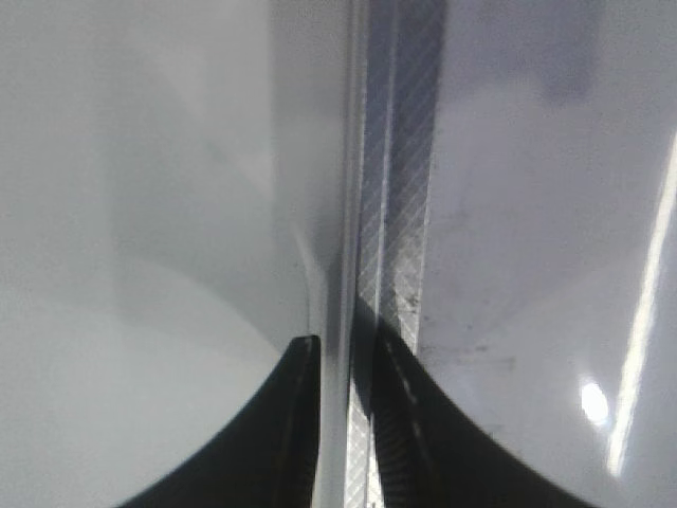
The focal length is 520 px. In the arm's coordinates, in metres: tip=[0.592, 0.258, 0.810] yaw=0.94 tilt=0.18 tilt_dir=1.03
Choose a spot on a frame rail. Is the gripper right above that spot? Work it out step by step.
Frame rail: at (386, 212)
Spot straight below the gripper: (346, 379)
Gap right in the image ≈ 0.008 m
Gap up in the image ≈ 0.040 m
Image right, in the arm's axes = (cos(yaw), sin(yaw)) = (cos(0.94), sin(0.94)) = (0.590, 0.808)
Image up, in the arm's axes = (-sin(yaw), cos(yaw)) = (-0.808, 0.590)
Move = gap right × image right + gap up × image up = 0.008 × (0.590, 0.808) + 0.040 × (-0.808, 0.590) = (-0.028, 0.030) m
New position = tip + move = (0.592, 0.258) + (-0.028, 0.030) = (0.564, 0.288) m
Distance to move = √((-0.028)² + 0.030²) = 0.041 m
Lined up (within 0.02 m)? 0.041 ≥ 0.02, so no
